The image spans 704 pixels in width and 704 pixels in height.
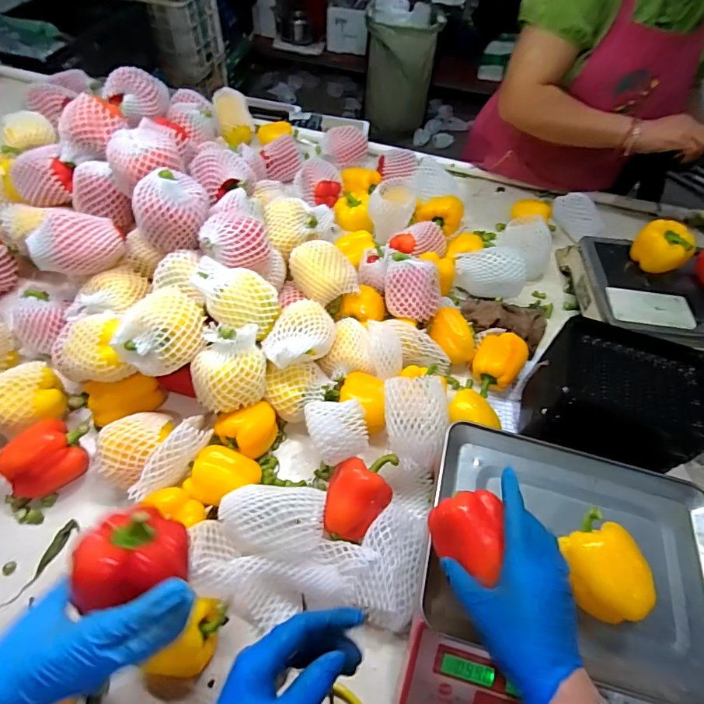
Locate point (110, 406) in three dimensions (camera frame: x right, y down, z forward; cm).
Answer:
(-33.9, 7.6, 61.6)

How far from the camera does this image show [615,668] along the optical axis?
45.1 centimetres

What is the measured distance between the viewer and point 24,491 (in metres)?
0.57

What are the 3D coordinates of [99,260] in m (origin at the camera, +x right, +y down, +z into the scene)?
(-0.391, -0.142, 0.681)

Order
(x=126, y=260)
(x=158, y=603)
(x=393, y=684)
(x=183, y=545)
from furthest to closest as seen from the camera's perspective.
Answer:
(x=126, y=260)
(x=393, y=684)
(x=183, y=545)
(x=158, y=603)

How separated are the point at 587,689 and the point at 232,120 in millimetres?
1204

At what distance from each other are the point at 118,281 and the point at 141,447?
27.7cm

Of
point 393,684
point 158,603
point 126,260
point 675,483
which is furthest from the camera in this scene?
point 126,260

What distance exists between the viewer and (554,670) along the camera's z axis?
0.33m

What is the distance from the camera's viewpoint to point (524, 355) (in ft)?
2.33

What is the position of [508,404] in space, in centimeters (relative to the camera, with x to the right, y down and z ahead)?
(26.1, 8.8, 73.3)

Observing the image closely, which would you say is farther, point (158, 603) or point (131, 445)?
point (131, 445)

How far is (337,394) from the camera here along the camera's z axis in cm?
65.6

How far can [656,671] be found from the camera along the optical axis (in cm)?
43.7

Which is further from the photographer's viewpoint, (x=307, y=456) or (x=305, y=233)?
(x=305, y=233)

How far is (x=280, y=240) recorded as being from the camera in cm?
75.1

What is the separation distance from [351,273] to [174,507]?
428 millimetres

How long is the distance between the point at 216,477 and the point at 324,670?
303mm

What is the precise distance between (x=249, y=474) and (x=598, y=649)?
1.444ft

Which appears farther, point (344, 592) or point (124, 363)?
point (124, 363)

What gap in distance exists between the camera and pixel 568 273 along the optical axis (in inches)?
35.50

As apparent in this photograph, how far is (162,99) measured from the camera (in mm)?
826

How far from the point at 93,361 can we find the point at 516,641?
1.816 ft
